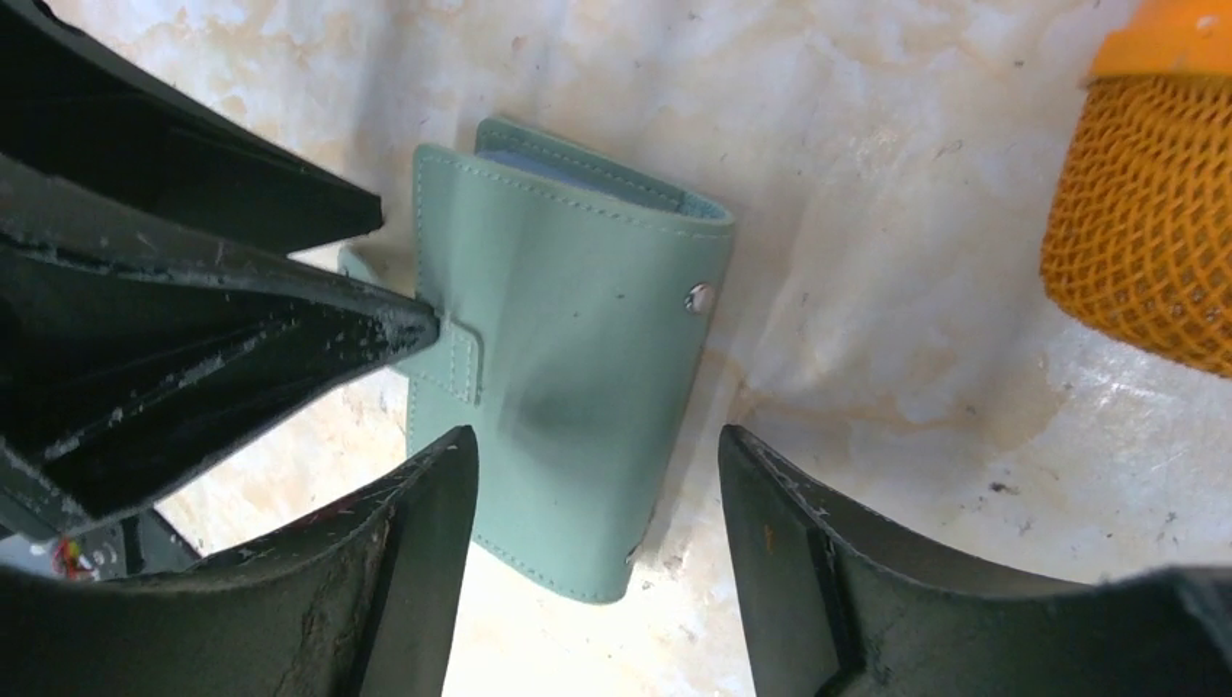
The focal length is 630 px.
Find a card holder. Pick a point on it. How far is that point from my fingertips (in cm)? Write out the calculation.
Where the fingertips would meet: at (599, 439), depth ≈ 14.9 cm
Card holder: at (571, 253), depth ≈ 13.0 cm
Ahead = object depth - fingertip depth = 13.0 - 14.9 = -1.9 cm
Right of the fingertips ≈ -0.5 cm
Down from the fingertips ≈ -4.1 cm
Distance = √(ahead² + right² + down²) = √((-1.9)² + (-0.5)² + (-4.1)²) = 4.5 cm
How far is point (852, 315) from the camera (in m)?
0.129
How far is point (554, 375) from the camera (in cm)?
14.3
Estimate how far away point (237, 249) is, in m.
0.120
